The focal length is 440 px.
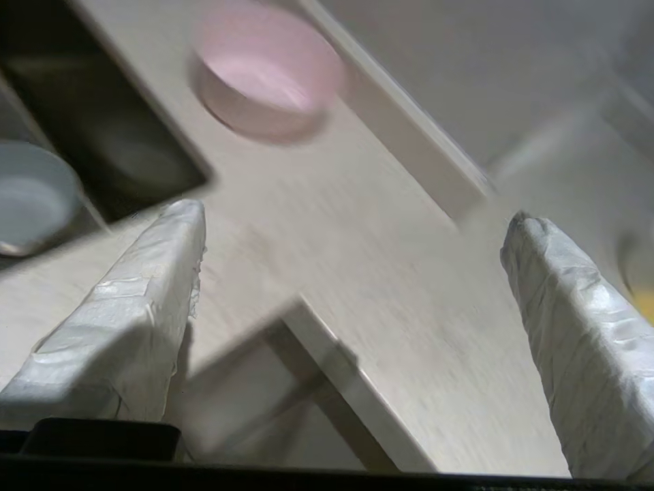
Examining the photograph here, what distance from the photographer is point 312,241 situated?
1.067 feet

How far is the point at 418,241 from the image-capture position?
1.178 feet

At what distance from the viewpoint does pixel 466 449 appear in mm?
275

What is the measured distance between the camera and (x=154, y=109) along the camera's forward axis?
1.150ft

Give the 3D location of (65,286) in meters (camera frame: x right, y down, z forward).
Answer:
(-0.150, 0.024, 0.246)

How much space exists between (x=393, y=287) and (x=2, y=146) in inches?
18.28

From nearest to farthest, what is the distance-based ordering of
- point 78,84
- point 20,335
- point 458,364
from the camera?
point 20,335 < point 458,364 < point 78,84

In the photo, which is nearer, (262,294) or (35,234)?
(262,294)

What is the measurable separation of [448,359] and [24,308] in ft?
0.86

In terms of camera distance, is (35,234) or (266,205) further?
(35,234)

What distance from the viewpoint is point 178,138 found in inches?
13.43

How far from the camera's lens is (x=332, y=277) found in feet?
1.02

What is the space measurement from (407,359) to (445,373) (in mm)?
29

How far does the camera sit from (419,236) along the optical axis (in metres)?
0.36

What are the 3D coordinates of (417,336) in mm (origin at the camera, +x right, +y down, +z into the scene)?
(63, 64, 309)

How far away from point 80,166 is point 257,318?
35.8 cm

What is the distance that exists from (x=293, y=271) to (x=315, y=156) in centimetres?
11.8

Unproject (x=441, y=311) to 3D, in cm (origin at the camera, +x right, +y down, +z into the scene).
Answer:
(8.5, 4.9, 32.8)

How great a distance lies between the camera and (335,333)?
291 mm

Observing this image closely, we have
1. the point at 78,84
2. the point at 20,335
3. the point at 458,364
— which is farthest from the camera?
the point at 78,84

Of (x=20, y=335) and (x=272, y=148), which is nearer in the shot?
(x=20, y=335)

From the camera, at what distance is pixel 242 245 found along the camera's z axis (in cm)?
30.4

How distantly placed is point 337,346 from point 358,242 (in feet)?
0.28
